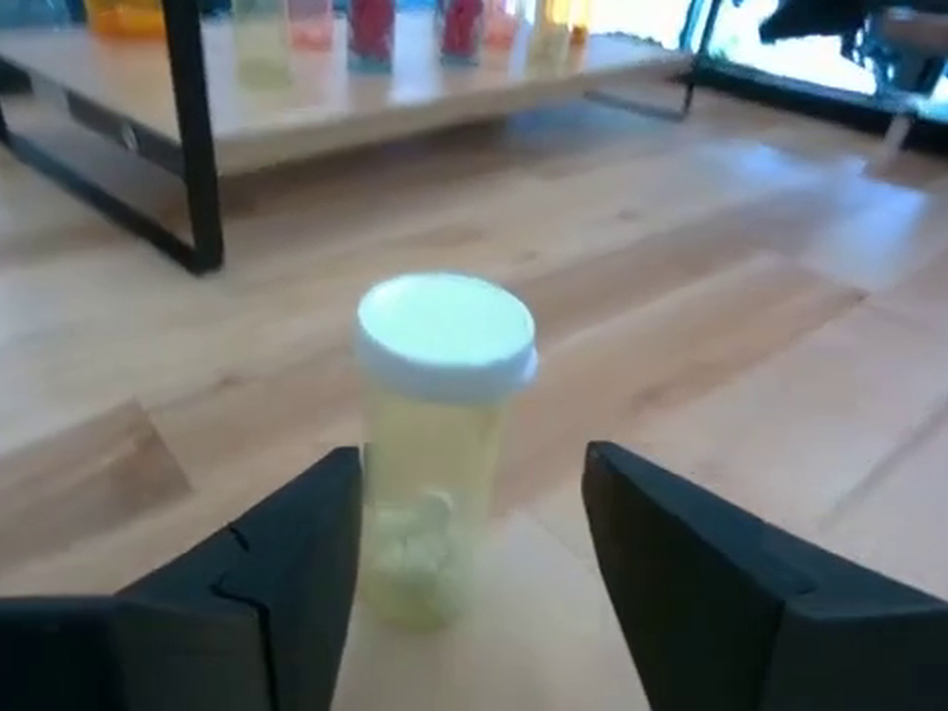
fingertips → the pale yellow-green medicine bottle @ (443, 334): 3.2 cm
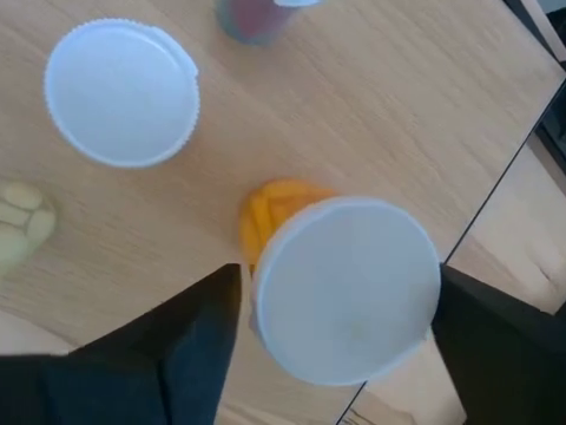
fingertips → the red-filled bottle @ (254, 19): 7.7 cm
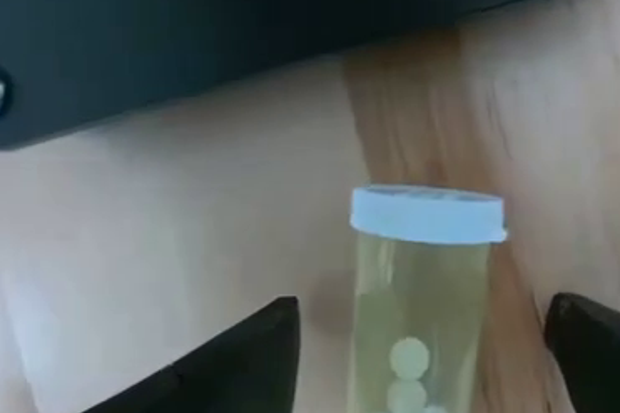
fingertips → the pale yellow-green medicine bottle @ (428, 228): 2.9 cm
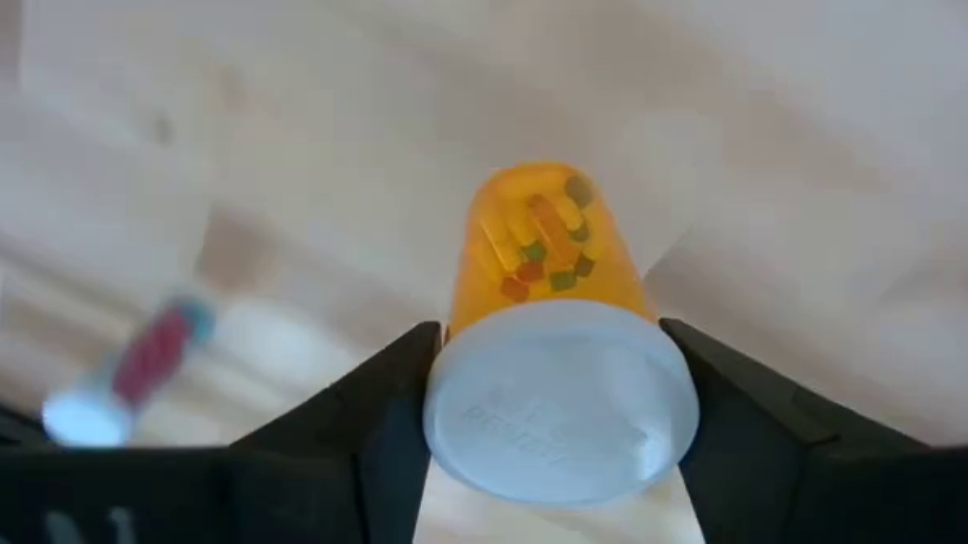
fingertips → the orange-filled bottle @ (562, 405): 2.7 cm
